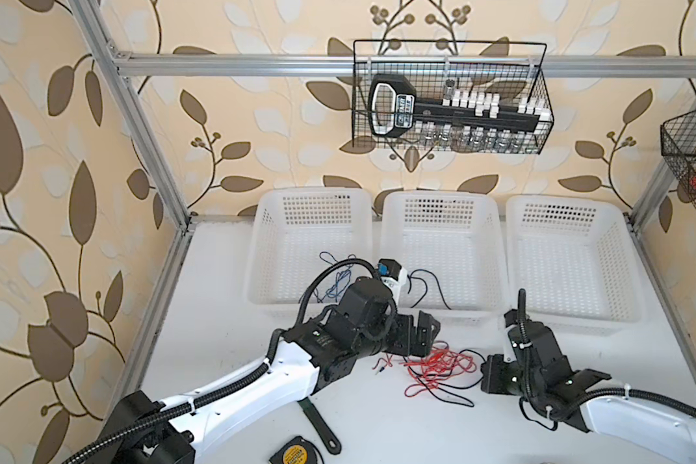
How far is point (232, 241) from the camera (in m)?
1.20
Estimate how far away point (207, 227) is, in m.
1.22
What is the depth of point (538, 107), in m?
0.83
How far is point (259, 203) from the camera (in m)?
1.13
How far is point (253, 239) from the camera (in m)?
1.05
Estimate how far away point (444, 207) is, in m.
1.15
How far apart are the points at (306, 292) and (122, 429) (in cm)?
37.4
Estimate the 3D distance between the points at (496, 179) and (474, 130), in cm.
31.0
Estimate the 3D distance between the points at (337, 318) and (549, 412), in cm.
32.1
